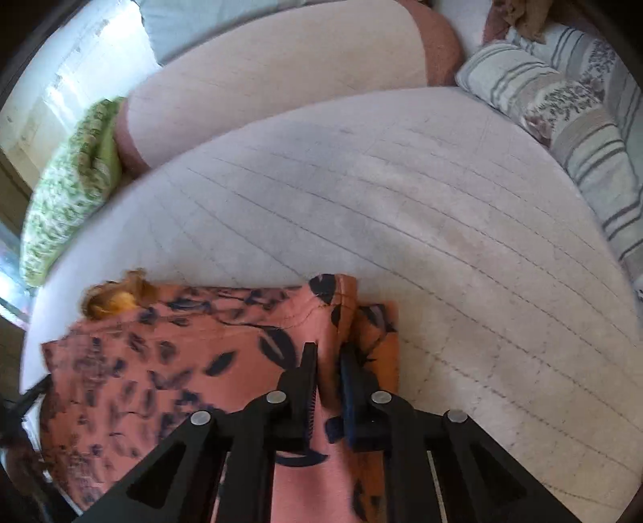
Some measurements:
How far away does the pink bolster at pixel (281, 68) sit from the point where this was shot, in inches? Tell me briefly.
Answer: The pink bolster at pixel (281, 68) lies at roughly 12.7 inches from the camera.
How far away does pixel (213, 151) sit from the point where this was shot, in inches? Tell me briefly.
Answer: Pixel (213, 151) lies at roughly 14.8 inches from the camera.
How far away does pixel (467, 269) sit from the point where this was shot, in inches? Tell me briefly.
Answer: Pixel (467, 269) lies at roughly 6.7 inches from the camera.
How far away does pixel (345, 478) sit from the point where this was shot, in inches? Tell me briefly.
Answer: Pixel (345, 478) lies at roughly 3.5 inches from the camera.
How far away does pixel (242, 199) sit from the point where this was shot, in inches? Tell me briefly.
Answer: Pixel (242, 199) lies at roughly 10.7 inches from the camera.
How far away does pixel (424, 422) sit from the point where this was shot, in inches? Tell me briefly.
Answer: Pixel (424, 422) lies at roughly 2.7 inches from the camera.
